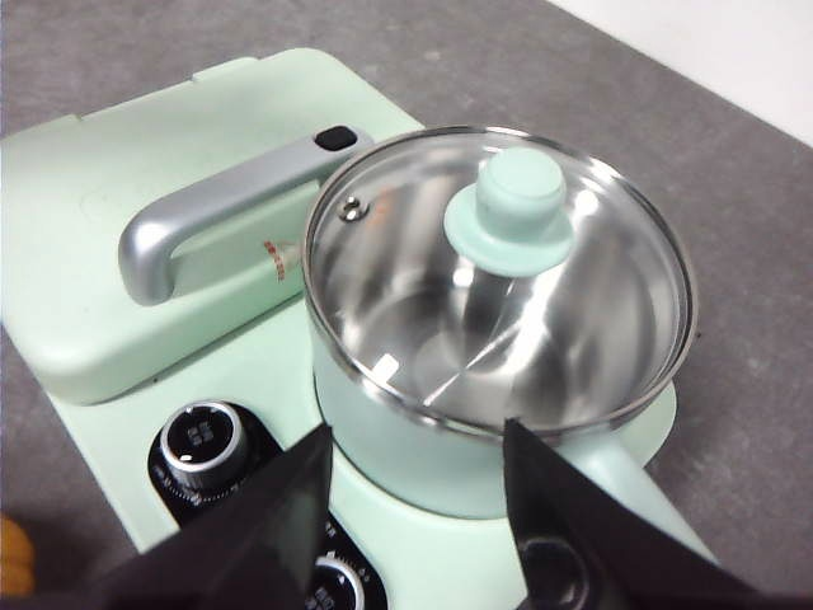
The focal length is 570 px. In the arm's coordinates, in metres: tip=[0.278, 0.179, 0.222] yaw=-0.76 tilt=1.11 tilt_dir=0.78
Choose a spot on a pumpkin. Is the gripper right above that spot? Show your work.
Pumpkin: pixel (14, 559)
Where the gripper would land: below the image
Offset right in the image ≈ -0.160 m
Offset up in the image ≈ 0.020 m
Image right, in the arm's axes = (cos(yaw), sin(yaw)) = (cos(-0.76), sin(-0.76)) = (0.725, -0.689)
Image up, in the arm's axes = (-sin(yaw), cos(yaw)) = (0.689, 0.725)
Move = offset right · image right + offset up · image up = -0.160 · (0.725, -0.689) + 0.020 · (0.689, 0.725) = (-0.102, 0.125) m
Target = tip + move = (0.278, 0.179) + (-0.102, 0.125) = (0.176, 0.304) m
Distance to move = √((-0.102)² + 0.125²) = 0.161 m
Lined up (within 0.02 m)? 0.161 ≥ 0.02, so no
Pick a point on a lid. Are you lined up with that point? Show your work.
Lid: pixel (521, 210)
Where the gripper would land: below the image
Offset right in the image ≈ 0.035 m
Offset up in the image ≈ 0.092 m
Image right, in the arm's axes = (cos(yaw), sin(yaw)) = (cos(-0.76), sin(-0.76)) = (0.725, -0.689)
Image up, in the arm's axes = (-sin(yaw), cos(yaw)) = (0.689, 0.725)
Move = offset right · image right + offset up · image up = 0.035 · (0.725, -0.689) + 0.092 · (0.689, 0.725) = (0.089, 0.043) m
Target = tip + move = (0.278, 0.179) + (0.089, 0.043) = (0.367, 0.222) m
Distance to move = √(0.089² + 0.043²) = 0.099 m
Lined up (within 0.02 m)? 0.099 ≥ 0.02, so no
